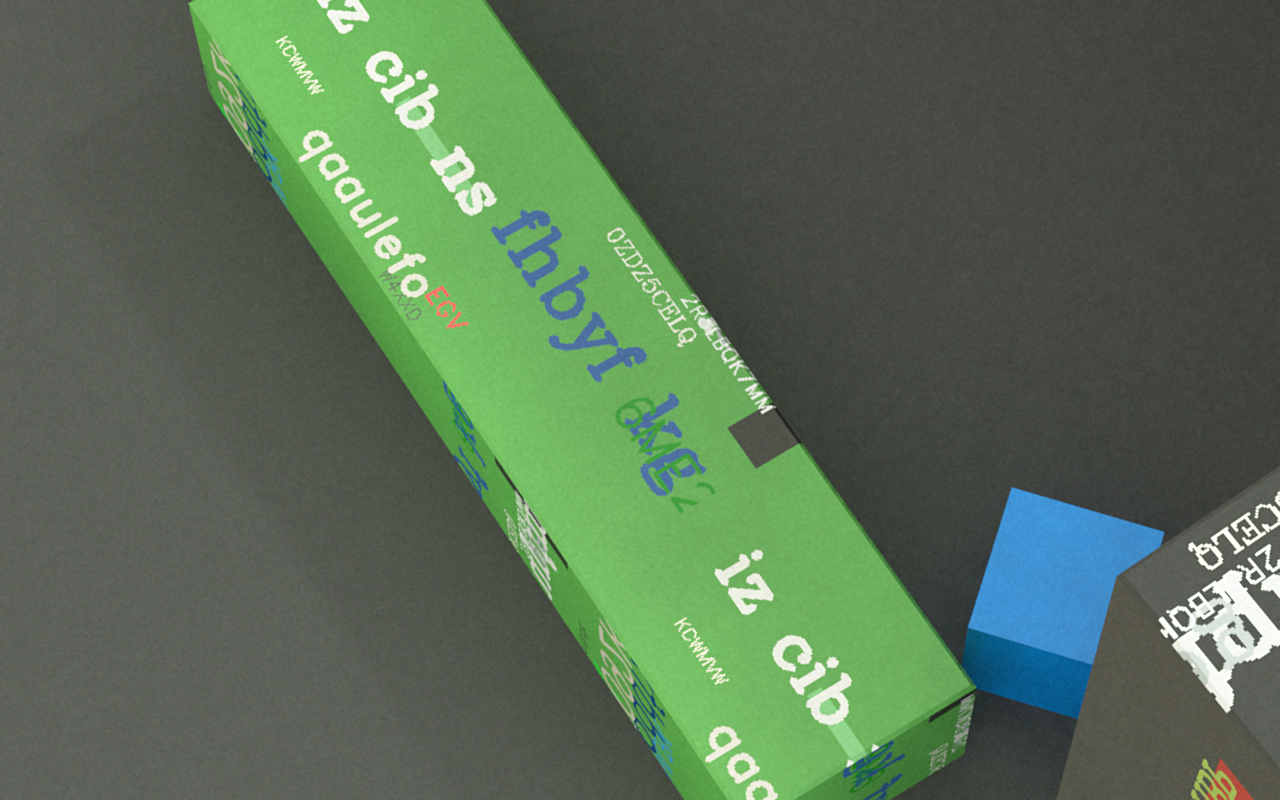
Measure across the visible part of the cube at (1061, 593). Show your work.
Actual size ≈ 3.9 cm
Edges: (1027, 703), (1087, 510)
Size in pixels = sqrt((1087 - 1027)^2 + (703 - 510)^2) = 202 px
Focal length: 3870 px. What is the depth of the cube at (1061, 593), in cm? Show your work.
Distance from the camera = focal length * actual size / size in pixels = 3870 * 3.9 / 202 = 74.7 cm
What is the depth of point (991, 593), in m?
0.703
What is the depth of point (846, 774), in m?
0.685
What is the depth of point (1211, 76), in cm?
78.0
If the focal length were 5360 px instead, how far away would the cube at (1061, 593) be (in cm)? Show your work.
Distance from the camera = focal length * actual size / size in pixels = 5360 * 3.9 / 202 = 103.5 cm
